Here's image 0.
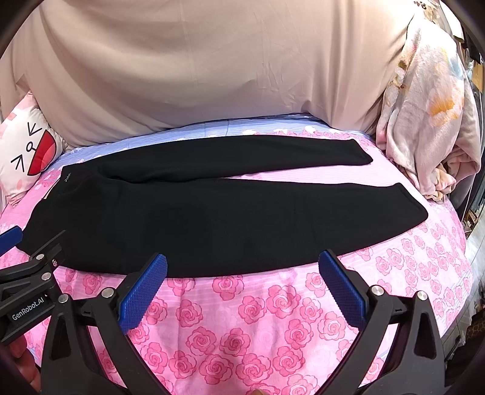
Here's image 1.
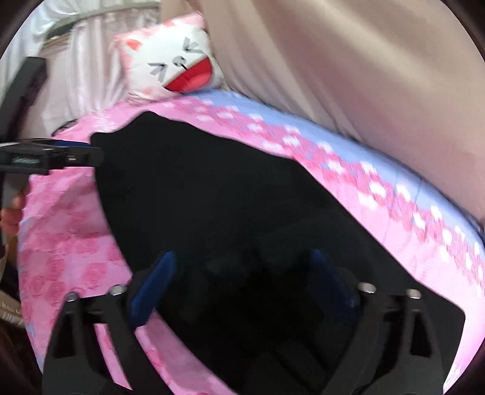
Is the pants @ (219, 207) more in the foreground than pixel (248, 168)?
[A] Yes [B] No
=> A
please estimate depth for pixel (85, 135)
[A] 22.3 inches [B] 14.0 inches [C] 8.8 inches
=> B
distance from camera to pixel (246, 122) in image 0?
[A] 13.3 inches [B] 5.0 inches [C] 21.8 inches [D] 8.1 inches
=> C
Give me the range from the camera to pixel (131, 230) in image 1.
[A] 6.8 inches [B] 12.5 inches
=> A
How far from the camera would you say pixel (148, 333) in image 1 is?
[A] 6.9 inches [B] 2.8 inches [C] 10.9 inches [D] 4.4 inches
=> D
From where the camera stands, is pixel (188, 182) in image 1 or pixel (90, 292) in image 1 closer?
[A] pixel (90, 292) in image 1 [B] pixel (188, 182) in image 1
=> A
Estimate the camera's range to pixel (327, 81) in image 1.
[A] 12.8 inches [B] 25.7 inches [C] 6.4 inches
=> A
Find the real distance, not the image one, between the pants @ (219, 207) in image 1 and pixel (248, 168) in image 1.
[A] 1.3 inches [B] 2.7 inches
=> B
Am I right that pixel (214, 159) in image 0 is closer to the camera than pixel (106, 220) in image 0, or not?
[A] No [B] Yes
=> A
